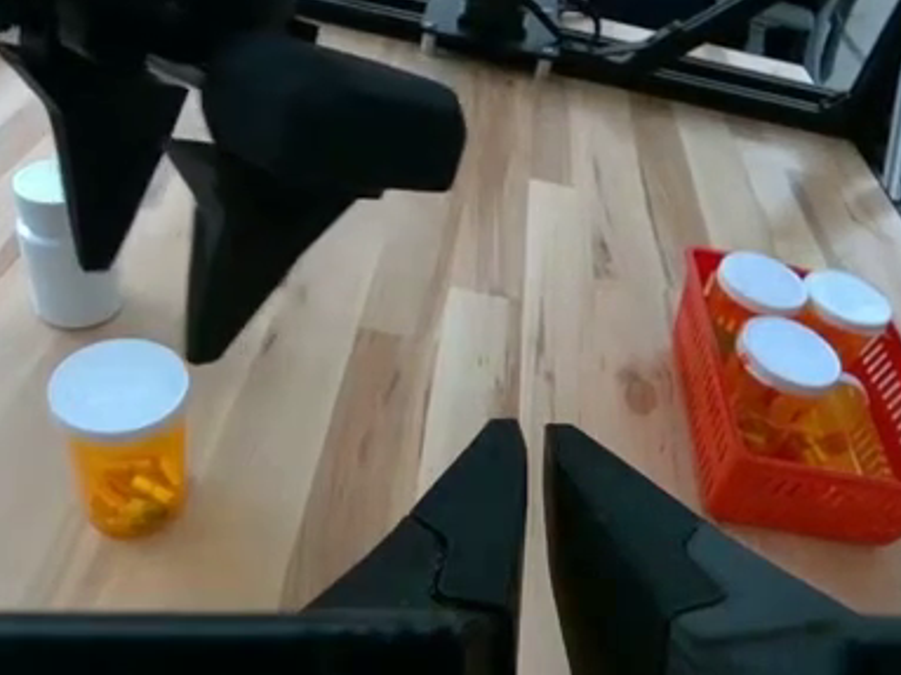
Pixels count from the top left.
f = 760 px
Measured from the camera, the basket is 32.8 centimetres away.
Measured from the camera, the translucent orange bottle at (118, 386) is 25.9 centimetres away.
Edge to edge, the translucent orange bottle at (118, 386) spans 3.8 centimetres.
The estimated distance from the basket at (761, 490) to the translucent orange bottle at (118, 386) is 26.0 centimetres.
